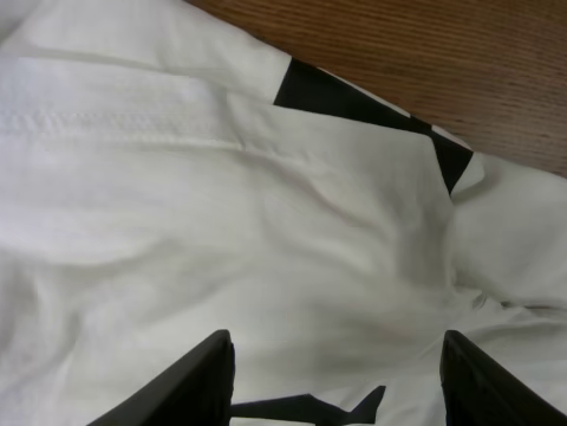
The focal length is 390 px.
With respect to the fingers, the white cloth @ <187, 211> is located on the left.
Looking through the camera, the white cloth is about 5.4 inches away.
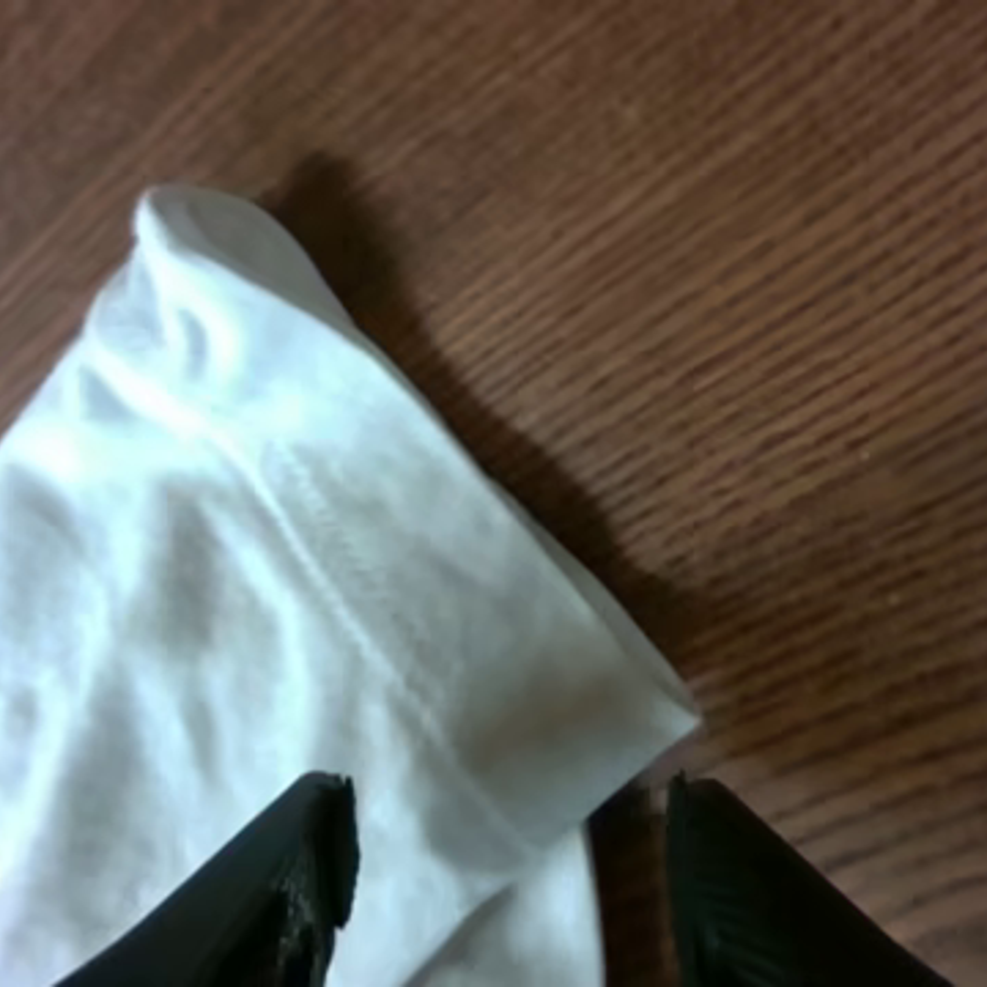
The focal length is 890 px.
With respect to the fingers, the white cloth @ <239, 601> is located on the left.
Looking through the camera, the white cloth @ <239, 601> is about 5.2 inches away.
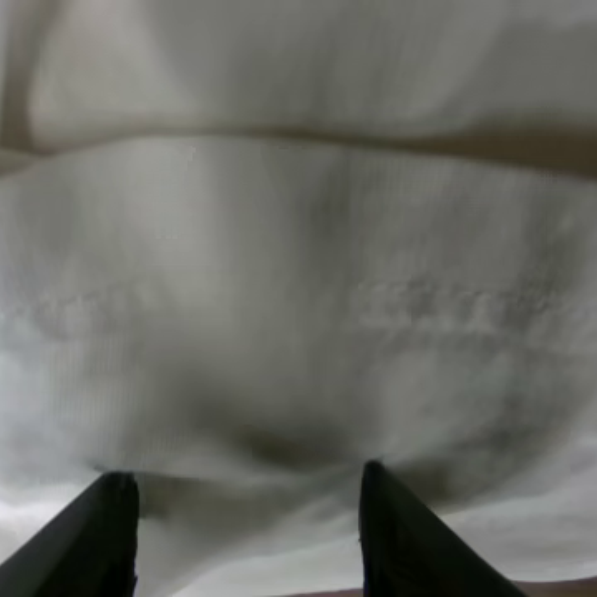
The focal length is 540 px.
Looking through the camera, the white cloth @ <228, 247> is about 3.1 inches away.
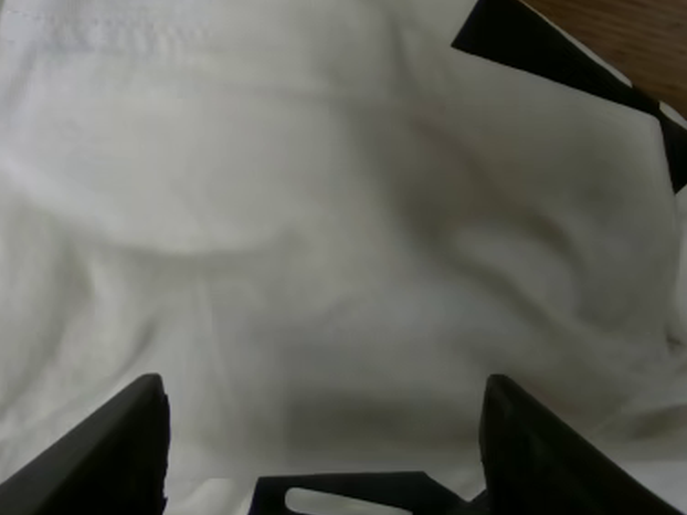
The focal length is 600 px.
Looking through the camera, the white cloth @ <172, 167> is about 5.6 inches away.
